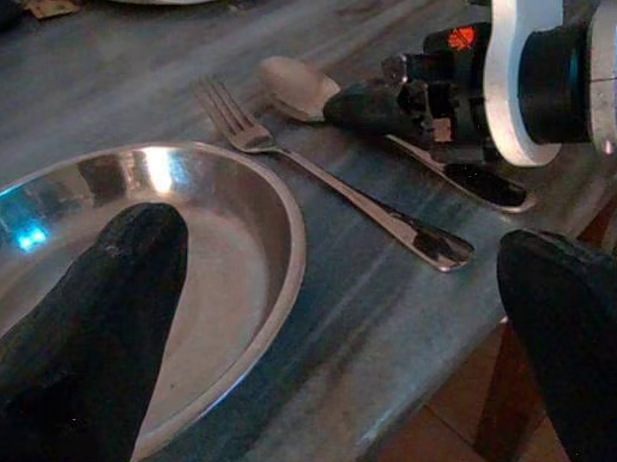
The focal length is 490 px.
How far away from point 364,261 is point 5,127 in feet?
0.907

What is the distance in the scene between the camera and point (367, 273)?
19.6 cm

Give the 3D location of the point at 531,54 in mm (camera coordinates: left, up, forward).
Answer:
(-82, 65, 177)

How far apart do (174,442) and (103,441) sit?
0.308 ft

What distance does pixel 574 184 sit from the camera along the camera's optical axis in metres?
0.217

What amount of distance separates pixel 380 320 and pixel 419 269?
29 millimetres

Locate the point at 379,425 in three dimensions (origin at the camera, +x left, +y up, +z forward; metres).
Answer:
(-0.022, -0.060, 0.153)

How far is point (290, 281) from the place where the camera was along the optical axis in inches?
6.27

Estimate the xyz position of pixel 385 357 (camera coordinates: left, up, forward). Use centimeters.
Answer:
(-2.6, -4.3, 16.8)

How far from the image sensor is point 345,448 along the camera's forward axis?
0.149 m

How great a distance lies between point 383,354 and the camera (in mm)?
169

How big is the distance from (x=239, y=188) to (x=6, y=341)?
152 mm

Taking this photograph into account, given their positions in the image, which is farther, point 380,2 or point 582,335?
point 380,2

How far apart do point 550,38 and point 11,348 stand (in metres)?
0.188

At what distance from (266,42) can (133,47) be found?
0.401 feet

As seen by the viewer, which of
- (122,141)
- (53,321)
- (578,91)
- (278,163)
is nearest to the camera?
(53,321)

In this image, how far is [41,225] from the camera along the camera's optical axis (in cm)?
21.5

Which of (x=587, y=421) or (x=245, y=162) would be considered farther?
(x=245, y=162)

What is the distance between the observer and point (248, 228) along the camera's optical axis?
0.209m

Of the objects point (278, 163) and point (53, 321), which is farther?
point (278, 163)

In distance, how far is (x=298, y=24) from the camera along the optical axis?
0.414 metres

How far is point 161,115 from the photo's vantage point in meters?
0.313

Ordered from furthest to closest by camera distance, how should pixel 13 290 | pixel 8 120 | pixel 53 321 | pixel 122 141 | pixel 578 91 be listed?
pixel 8 120, pixel 122 141, pixel 13 290, pixel 578 91, pixel 53 321
